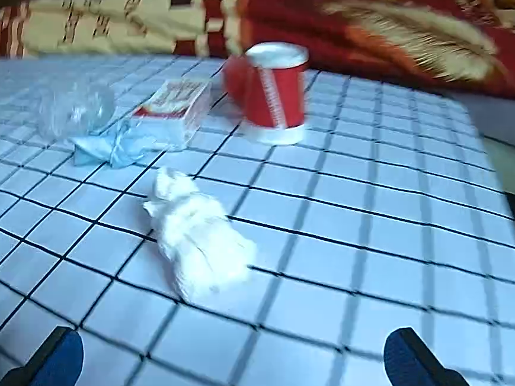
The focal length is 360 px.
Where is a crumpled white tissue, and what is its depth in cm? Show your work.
Location: (202, 241)
Edge pixels: (171, 171), (225, 288)
Size in the image = √((225 − 171)² + (288 − 171)²) = 129 px
Actual size ≈ 7.6 cm
Distance from the camera = focal length × actual size ÷ size in the image = 360 × 7.6 ÷ 129 = 21.2 cm
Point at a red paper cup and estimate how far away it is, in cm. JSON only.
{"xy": [276, 93], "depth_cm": 29.9}
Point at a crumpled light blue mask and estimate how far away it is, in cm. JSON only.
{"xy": [110, 149], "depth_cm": 29.5}
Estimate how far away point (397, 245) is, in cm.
22.3
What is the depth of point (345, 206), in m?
0.26
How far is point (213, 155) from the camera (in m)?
0.32
